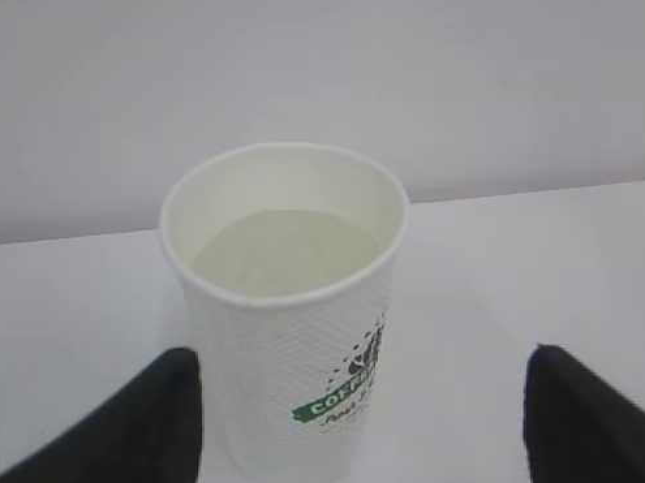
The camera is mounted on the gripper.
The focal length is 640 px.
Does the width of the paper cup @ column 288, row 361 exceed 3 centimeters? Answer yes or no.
Yes

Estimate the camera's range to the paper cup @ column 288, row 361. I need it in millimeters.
192 millimeters

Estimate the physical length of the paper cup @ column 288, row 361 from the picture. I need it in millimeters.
127 millimeters

